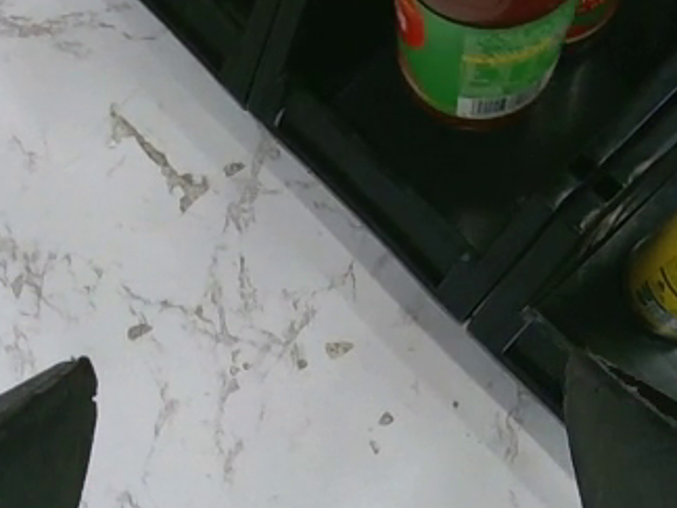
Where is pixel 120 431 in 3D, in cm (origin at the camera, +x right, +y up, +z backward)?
(-9.0, -7.3, -33.6)

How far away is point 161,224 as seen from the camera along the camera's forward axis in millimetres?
353

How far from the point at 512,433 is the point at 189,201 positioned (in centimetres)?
16.5

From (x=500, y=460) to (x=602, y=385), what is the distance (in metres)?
0.190

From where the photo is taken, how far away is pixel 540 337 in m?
0.275

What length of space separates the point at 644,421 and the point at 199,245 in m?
0.259

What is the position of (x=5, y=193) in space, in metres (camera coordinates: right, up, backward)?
(-0.150, 0.027, -0.369)

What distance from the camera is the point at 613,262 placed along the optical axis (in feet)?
1.036

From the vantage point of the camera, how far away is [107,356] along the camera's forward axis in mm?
344

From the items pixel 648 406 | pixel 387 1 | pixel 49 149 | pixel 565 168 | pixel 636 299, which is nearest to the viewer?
pixel 648 406

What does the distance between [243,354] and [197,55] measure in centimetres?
12.3

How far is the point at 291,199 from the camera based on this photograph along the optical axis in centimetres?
34.6

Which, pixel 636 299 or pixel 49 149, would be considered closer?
pixel 636 299

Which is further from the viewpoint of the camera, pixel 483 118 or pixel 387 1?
pixel 387 1

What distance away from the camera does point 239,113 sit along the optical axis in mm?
358

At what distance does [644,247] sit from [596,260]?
0.035 metres

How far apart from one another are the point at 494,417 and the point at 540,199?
101 mm

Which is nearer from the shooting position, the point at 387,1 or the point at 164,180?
the point at 387,1

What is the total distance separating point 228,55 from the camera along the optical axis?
321 millimetres

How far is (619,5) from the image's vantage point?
338 mm

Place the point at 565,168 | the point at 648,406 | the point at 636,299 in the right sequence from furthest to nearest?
1. the point at 636,299
2. the point at 565,168
3. the point at 648,406

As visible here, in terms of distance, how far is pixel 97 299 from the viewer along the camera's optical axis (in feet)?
1.150

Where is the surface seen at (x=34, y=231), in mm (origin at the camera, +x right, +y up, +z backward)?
(-135, 10, -363)
